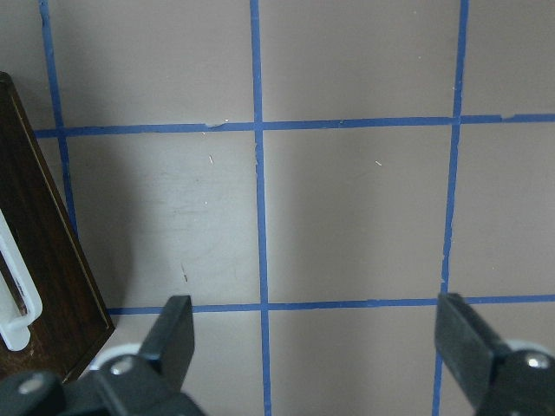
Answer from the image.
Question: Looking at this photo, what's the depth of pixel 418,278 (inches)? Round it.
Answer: 21 inches

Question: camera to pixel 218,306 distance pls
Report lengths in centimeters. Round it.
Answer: 54 centimeters

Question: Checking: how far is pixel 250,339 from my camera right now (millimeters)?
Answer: 547 millimeters

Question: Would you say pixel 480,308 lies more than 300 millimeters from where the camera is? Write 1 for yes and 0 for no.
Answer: 1

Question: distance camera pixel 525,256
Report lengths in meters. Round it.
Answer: 0.52 meters

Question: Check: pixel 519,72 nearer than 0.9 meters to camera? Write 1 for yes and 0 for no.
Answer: 1

